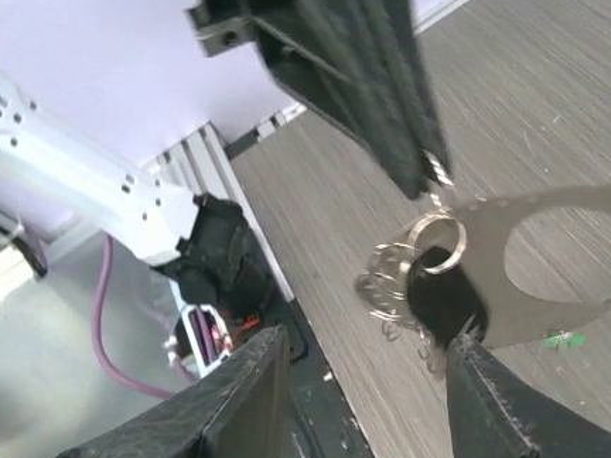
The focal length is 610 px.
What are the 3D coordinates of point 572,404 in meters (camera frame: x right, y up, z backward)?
(0.216, -0.142, -0.465)

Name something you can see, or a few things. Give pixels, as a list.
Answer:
- keyring (461, 242)

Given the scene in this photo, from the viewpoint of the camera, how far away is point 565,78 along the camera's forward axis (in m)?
0.64

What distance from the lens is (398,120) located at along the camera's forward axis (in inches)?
6.71

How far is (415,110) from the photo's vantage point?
0.17 m

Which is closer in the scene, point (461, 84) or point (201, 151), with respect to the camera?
point (461, 84)

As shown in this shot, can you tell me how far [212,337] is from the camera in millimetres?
675

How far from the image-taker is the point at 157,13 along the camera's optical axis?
762mm

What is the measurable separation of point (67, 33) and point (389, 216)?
424mm

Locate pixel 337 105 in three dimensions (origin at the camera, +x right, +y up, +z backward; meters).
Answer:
(0.011, 0.039, -0.199)

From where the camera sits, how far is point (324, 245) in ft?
2.21

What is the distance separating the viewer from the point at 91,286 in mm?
814

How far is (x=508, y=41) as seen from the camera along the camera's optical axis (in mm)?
709

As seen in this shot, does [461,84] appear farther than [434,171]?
Yes

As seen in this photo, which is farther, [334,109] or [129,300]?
[129,300]

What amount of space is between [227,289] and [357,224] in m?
0.17

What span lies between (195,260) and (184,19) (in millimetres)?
363

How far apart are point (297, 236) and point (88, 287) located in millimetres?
299
